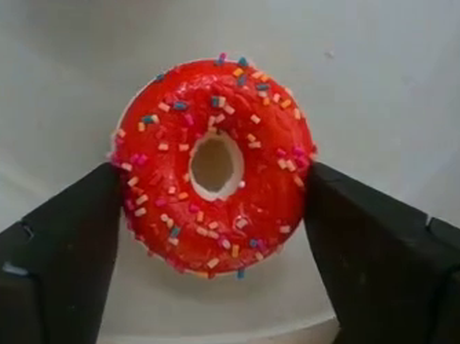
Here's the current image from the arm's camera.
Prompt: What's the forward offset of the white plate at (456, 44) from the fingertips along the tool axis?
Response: Looks like 0.018 meters.

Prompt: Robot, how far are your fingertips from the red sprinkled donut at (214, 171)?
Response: Roughly 0.004 meters.

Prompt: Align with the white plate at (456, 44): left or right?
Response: For the white plate at (456, 44), it's right.

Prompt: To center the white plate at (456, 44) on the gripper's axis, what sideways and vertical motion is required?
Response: Shift 0.061 meters to the right and 0.031 meters up.

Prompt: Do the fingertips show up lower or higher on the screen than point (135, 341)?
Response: The fingertips are higher in the picture.

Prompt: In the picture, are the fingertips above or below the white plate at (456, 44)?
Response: The fingertips appear below the white plate at (456, 44) in the picture.

